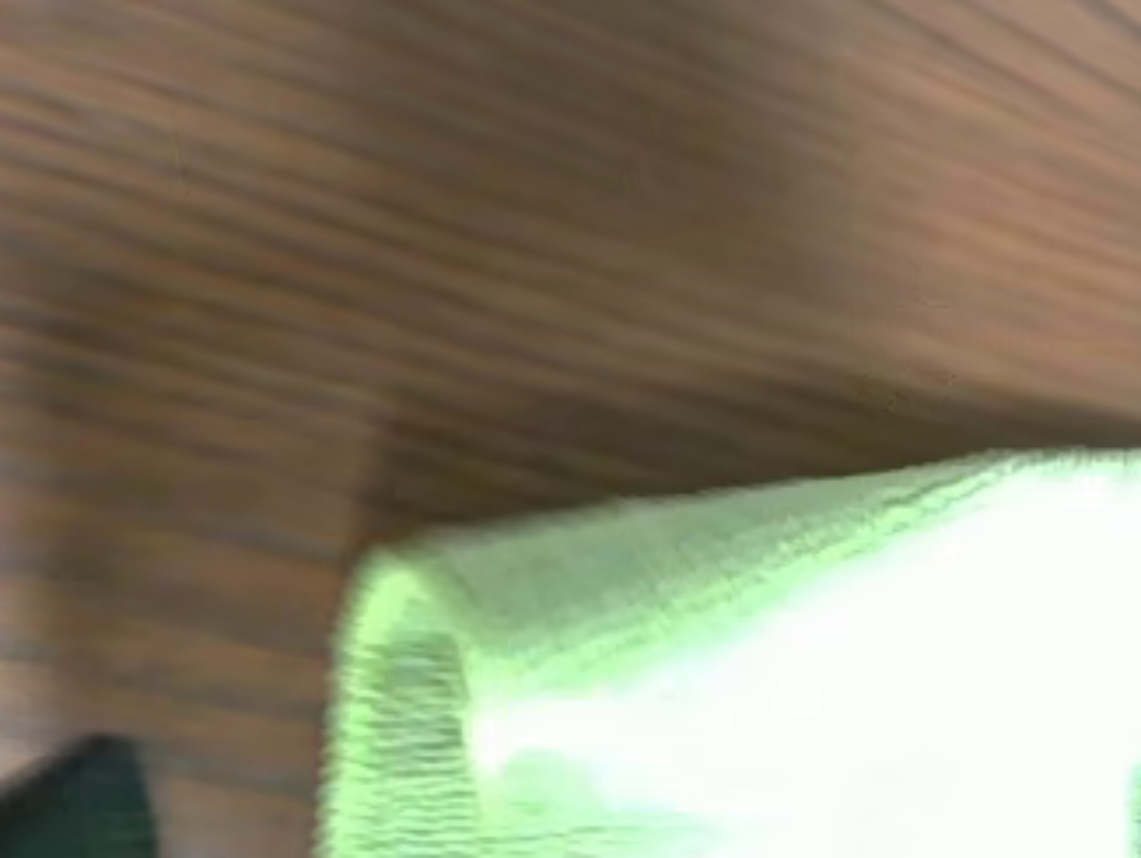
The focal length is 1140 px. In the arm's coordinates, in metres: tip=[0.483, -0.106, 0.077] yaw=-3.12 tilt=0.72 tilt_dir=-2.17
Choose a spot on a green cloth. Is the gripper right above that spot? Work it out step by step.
Green cloth: pixel (747, 726)
Where the gripper would land: (361, 659)
Gap right in the picture ≈ 0.068 m
Gap up in the picture ≈ -0.014 m
Picture right, in the arm's axes = (cos(yaw), sin(yaw)) = (cos(-3.12), sin(-3.12)) = (-1.000, -0.022)
Picture up, in the arm's axes = (-sin(yaw), cos(yaw)) = (0.022, -1.000)
Move = gap right × picture right + gap up × picture up = 0.068 × (-1.000, -0.022) + (-0.014) × (0.022, -1.000) = (-0.068, 0.013) m
Goal = tip + move = (0.483, -0.106) + (-0.068, 0.013) = (0.415, -0.093) m
Distance to move = √((-0.068)² + 0.013²) = 0.069 m
Lined up (within 0.02 m)? 0.069 ≥ 0.02, so no
